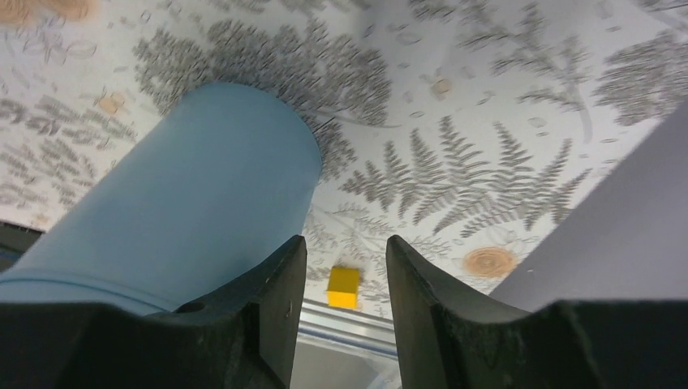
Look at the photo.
Which is nearer in depth, the surface at [528, 143] or the surface at [480, 53]? Answer: It looks like the surface at [480, 53] is nearer.
How far are the surface at [480, 53] and the surface at [248, 112] from each other? Answer: Straight line: 0.126 m.
So how far away from us is the surface at [288, 57] in this picture? Answer: Somewhere near 0.193 m.
Please compute the straight-line distance between the surface at [443, 246] and the surface at [528, 143]. Answer: roughly 0.106 m
